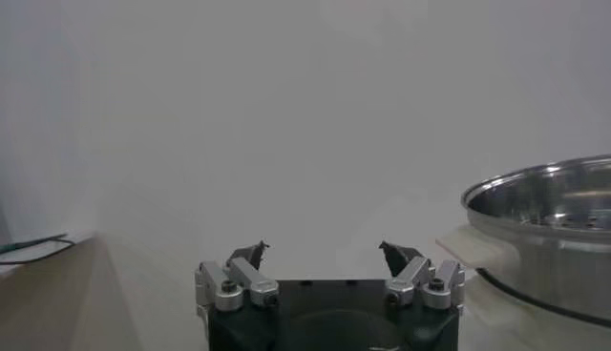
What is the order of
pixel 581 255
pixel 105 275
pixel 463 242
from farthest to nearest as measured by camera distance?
pixel 105 275
pixel 463 242
pixel 581 255

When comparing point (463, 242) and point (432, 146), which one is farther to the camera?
point (432, 146)

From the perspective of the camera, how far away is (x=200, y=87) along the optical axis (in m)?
0.60

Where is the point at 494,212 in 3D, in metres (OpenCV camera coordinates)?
(0.239, 0.045, 0.398)

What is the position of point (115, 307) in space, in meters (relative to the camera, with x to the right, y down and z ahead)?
(-0.421, 0.288, 0.685)

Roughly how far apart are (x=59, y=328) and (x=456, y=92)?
0.99 metres

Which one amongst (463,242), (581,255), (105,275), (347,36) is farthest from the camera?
(105,275)

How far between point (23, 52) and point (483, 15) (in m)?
0.87

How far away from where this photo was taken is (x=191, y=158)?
622 mm

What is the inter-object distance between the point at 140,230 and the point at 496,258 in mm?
637

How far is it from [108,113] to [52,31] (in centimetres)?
17.3

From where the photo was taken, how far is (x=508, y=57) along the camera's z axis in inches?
23.23

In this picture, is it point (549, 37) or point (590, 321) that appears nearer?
point (590, 321)

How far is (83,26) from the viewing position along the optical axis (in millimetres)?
580

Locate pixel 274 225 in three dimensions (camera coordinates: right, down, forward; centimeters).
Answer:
(-6.7, 10.0, 64.5)

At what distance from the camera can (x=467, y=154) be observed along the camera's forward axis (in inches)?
24.40

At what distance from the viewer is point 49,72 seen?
0.60m

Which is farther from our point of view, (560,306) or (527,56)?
(527,56)

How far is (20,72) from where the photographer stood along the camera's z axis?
1.959ft

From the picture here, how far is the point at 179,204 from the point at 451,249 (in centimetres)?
51.8

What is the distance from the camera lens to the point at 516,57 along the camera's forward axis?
1.937 feet

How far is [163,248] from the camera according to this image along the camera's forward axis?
657 mm

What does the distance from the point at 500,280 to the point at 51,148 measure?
0.78m
